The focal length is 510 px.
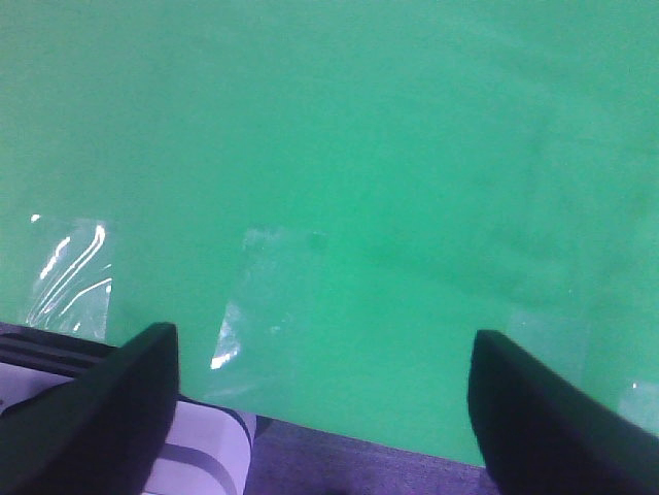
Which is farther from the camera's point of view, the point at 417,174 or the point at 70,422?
the point at 417,174

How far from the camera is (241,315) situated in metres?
0.363

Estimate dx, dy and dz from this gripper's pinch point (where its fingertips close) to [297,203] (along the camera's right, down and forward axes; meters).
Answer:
(-0.024, -0.049, 0.245)

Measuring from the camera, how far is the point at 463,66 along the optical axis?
0.376 meters

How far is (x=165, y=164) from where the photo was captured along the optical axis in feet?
1.180

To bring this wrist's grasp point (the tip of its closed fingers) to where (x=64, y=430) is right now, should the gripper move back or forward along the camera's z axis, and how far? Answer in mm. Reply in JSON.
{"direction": "back", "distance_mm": 53}

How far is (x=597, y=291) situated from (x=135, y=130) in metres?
0.350

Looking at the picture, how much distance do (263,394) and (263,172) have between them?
156mm

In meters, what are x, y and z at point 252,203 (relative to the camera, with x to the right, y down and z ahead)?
(-0.055, -0.018, 0.363)

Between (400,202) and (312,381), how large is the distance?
0.464ft

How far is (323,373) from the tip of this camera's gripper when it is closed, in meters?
0.255

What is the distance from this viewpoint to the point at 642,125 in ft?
1.262

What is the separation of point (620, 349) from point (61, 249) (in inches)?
15.91

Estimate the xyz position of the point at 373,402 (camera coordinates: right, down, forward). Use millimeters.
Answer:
(31, 123, 367)

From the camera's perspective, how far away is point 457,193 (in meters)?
0.374

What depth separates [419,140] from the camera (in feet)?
1.222

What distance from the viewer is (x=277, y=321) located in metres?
0.364

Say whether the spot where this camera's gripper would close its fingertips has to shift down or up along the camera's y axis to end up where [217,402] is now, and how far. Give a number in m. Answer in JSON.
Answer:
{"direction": "down", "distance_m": 0.090}

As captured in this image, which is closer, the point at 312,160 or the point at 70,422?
the point at 70,422

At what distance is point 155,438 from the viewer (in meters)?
0.100

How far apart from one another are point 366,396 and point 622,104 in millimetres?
284

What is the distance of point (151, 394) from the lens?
3.71 inches

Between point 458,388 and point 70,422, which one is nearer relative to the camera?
point 70,422

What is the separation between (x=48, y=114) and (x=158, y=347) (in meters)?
0.319

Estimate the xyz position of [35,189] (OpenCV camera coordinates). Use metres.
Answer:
(-0.201, -0.027, 0.354)
